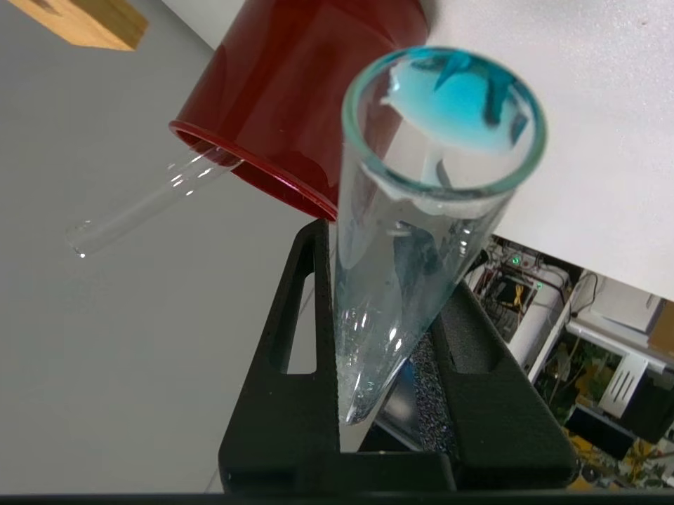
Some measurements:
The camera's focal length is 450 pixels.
**Question:** Is the dark red cup seen at (298, 90) in front of the spot at (140, 79), as seen from the camera?
A: Yes
B: No
**Answer:** A: Yes

**Question:** Estimate depth: the spot at (634, 339).
A: 99.2 inches
B: 331.6 inches
C: 181.4 inches
**Answer:** A: 99.2 inches

**Question:** camera to the spot at (85, 121) distance pls
A: 58.5 inches
B: 127.2 inches
C: 12.4 inches
D: 26.9 inches
**Answer:** C: 12.4 inches

**Question:** Give me the range from the camera to the spot at (168, 84).
A: 13.7 inches
B: 8.7 inches
**Answer:** A: 13.7 inches

**Question:** So how far away from us is the spot at (4, 323) in this picture?
A: 3.8 inches
B: 7.0 inches
C: 12.8 inches
D: 23.4 inches
**Answer:** C: 12.8 inches

**Question:** What is the distance between the camera and the spot at (5, 461)?
A: 30.3 inches
B: 14.3 inches
C: 63.9 inches
**Answer:** B: 14.3 inches

**Question:** At what distance from the camera does the spot at (228, 336) appear?
A: 20.1 inches
B: 10.9 inches
**Answer:** A: 20.1 inches

**Question:** Measure the spot at (140, 79) to the dark red cup seen at (298, 90), straight line.
A: 9.0 inches
B: 5.2 inches
**Answer:** A: 9.0 inches

